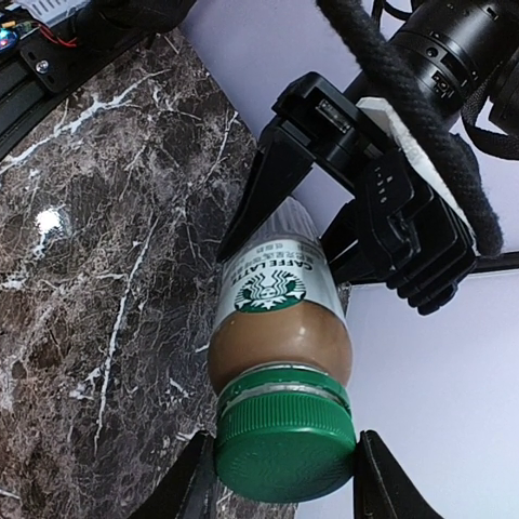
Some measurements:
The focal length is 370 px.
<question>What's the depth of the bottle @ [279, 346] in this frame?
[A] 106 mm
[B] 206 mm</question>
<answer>A</answer>
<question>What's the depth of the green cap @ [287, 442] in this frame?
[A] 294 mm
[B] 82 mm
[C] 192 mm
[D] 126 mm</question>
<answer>B</answer>
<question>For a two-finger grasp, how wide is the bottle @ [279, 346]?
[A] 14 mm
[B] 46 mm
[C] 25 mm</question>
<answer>B</answer>
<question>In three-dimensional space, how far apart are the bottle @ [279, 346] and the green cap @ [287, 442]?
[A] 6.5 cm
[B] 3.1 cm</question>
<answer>B</answer>
